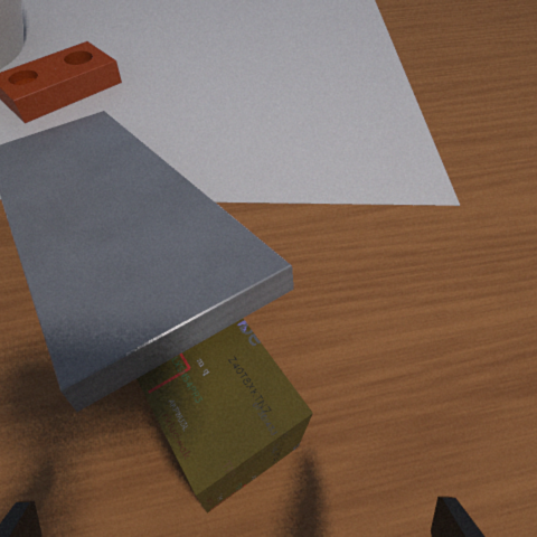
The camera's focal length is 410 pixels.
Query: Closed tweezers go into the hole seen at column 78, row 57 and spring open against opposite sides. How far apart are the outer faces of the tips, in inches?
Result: 0.9 inches
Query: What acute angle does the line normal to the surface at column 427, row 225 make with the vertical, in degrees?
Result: 0 deg
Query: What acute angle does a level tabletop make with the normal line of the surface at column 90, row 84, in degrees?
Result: 0 deg
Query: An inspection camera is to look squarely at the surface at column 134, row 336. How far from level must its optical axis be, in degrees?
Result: 76 deg
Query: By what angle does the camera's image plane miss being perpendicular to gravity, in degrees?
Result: 37 deg
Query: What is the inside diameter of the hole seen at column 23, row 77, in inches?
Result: 0.8 inches
